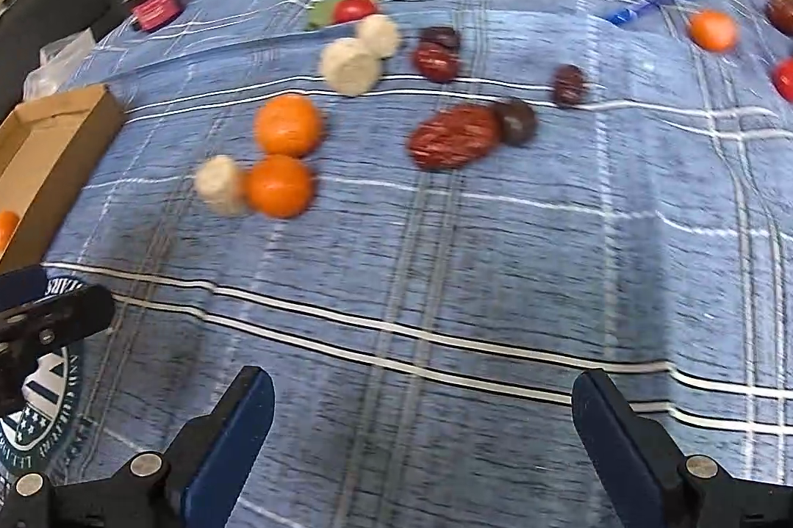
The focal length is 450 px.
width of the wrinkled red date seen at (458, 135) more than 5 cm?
No

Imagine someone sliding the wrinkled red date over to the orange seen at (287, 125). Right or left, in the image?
left

